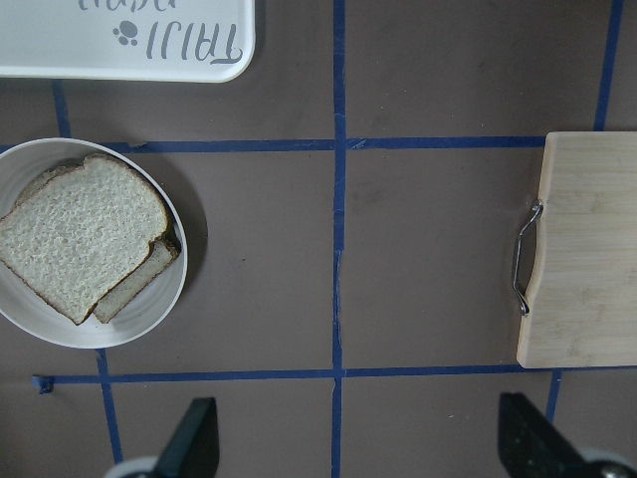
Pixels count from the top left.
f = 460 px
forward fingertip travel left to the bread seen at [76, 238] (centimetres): 24.5
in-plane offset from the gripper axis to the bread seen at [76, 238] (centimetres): left by 22.6, then up by 3.7
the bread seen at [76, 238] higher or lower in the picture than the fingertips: higher
